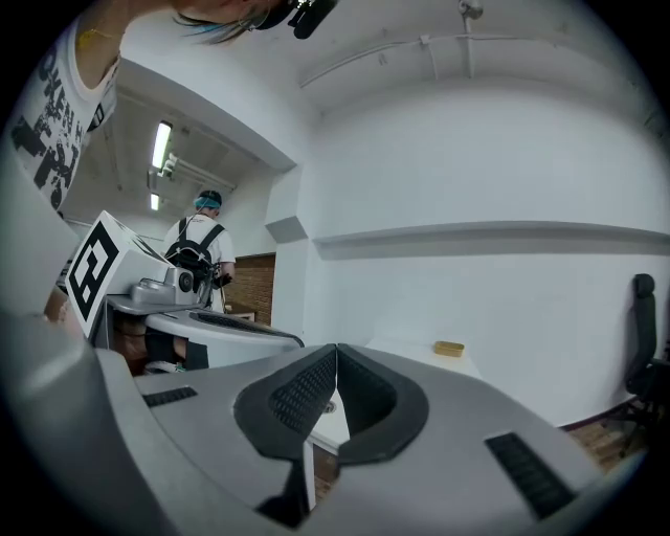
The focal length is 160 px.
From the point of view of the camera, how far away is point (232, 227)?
242.6 cm

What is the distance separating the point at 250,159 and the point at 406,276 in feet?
10.720

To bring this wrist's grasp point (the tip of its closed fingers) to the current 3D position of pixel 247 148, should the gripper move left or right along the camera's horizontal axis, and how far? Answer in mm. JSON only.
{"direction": "left", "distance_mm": 785}

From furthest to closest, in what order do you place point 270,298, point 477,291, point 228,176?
1. point 228,176
2. point 270,298
3. point 477,291

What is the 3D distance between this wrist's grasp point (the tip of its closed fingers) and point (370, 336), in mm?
1166

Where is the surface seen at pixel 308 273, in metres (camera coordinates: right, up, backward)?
(-0.240, -0.072, -1.311)

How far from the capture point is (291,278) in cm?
137.7

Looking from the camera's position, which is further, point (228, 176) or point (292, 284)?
point (228, 176)

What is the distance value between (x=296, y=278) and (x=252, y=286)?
1.103m

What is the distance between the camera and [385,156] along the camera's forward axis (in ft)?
3.723

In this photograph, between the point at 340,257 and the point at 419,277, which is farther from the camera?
the point at 340,257

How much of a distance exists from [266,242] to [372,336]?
1549mm

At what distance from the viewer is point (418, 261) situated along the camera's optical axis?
1.054 m

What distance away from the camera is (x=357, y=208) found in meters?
1.186

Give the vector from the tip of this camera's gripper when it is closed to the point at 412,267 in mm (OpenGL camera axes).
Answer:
(551, 37, -960)

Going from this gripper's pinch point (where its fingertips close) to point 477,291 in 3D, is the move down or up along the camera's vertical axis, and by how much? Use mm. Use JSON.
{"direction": "down", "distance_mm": 118}

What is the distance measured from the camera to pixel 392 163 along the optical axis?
1.097 meters

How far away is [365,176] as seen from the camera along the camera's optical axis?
1199mm

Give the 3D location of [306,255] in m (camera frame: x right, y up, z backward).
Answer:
(-0.263, 0.080, -1.333)

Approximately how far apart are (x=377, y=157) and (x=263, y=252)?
1.585m

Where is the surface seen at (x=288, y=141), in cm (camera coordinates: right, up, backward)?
(-46.3, 117.8, -124.8)

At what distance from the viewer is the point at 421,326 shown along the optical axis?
0.965 metres

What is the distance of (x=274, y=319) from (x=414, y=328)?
119.9cm

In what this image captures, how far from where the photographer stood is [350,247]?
1351 millimetres

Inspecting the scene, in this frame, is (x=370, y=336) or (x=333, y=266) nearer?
(x=370, y=336)

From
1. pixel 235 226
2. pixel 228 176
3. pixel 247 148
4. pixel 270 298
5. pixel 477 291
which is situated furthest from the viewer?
pixel 228 176

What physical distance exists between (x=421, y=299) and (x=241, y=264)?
247.8cm
